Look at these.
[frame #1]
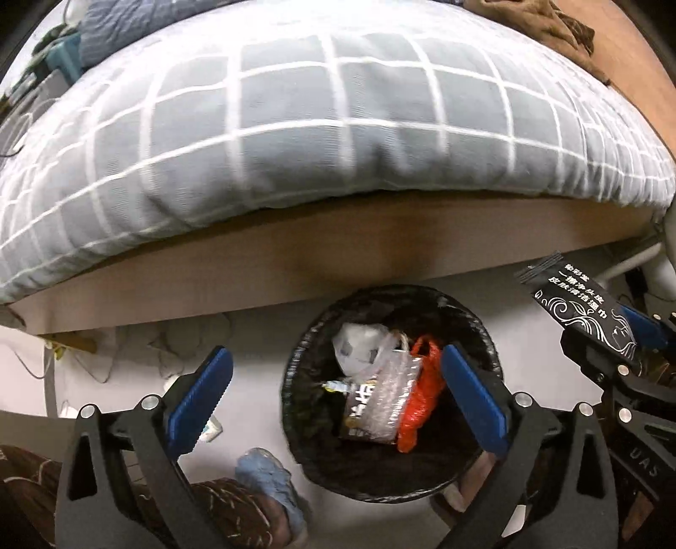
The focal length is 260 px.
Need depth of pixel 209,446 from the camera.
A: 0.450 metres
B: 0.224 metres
A: 0.450 metres
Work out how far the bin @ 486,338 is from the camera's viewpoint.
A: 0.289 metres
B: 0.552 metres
A: 0.289 metres
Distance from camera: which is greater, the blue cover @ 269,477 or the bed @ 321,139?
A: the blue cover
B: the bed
A: the blue cover
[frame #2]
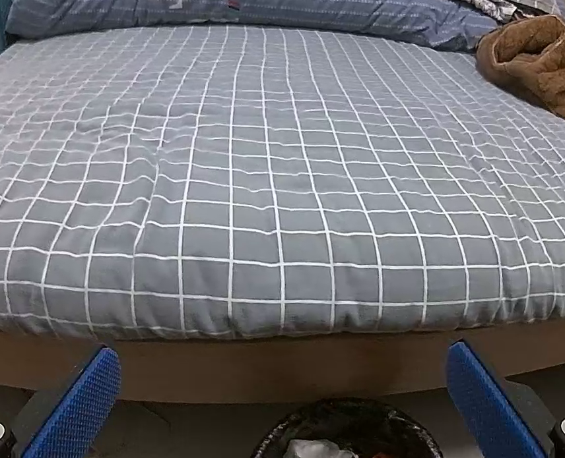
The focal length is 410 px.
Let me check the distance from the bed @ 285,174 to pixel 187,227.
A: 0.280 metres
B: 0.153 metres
B: 0.153 metres
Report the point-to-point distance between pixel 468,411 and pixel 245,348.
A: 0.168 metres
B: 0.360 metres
B: 0.360 metres
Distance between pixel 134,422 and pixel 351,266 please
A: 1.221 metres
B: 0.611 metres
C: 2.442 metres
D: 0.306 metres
B: 0.611 metres
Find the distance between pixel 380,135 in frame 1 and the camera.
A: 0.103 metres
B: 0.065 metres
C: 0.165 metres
A: 0.103 metres
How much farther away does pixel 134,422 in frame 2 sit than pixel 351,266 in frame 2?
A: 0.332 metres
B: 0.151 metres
A: 0.332 metres
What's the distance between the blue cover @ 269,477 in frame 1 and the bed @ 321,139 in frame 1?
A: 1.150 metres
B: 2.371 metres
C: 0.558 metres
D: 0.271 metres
C: 0.558 metres
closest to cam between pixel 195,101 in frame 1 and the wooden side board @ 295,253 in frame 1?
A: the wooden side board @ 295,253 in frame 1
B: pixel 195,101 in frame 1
B: pixel 195,101 in frame 1
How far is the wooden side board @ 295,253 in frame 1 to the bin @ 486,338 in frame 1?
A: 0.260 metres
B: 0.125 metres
A: 0.260 metres
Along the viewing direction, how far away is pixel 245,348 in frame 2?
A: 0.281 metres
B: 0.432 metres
B: 0.432 metres
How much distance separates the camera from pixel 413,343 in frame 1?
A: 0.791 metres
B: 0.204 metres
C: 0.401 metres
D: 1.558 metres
C: 0.401 metres
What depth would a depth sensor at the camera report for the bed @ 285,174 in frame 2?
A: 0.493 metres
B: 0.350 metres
A: 0.493 metres
